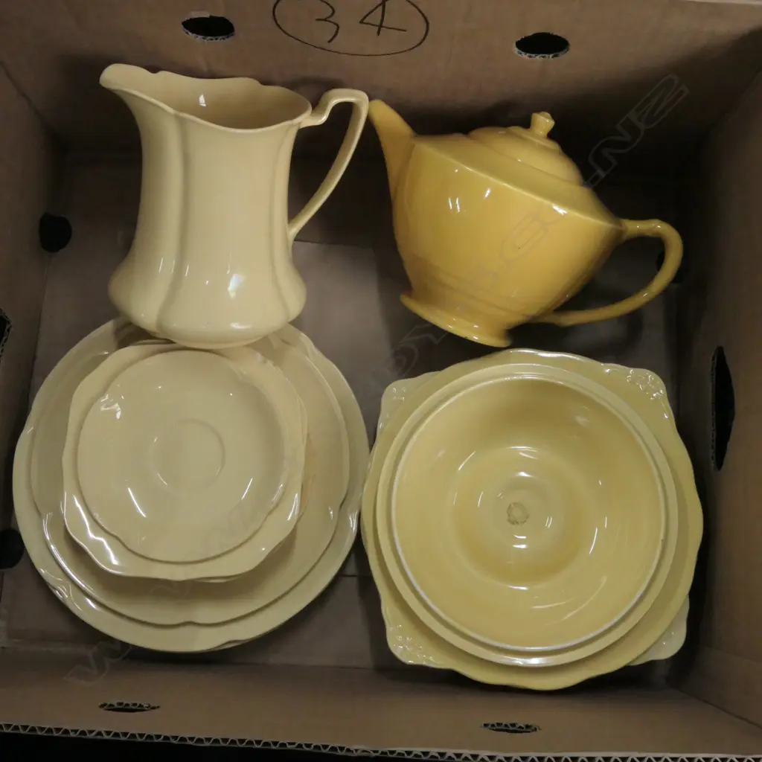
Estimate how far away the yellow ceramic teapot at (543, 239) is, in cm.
74.5
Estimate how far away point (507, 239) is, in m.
0.685
